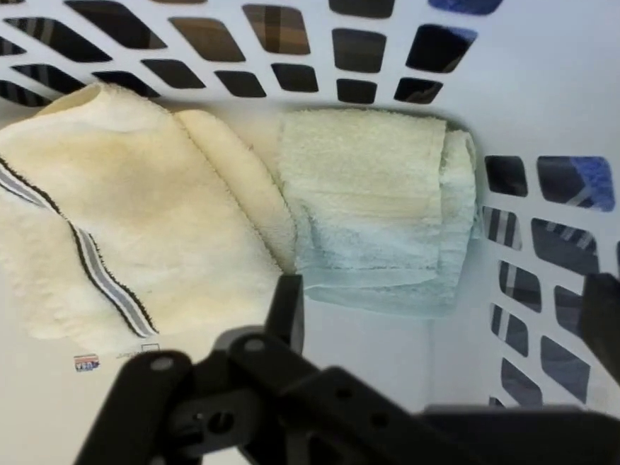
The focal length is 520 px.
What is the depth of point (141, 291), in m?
0.327
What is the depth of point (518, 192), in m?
0.276
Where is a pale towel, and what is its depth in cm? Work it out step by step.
Position in the image: (362, 194)
Edge pixels: (354, 306), (374, 109)
Apparent size = √((374 - 354)² + (306 - 109)²) = 198 px
Physical size ≈ 13.3 cm
Distance from the camera = focal length × physical size / apparent size = 520 × 13.3 / 198 = 34.9 cm
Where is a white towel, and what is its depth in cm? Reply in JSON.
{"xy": [153, 230], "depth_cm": 31.0}
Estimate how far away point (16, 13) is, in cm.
19.8
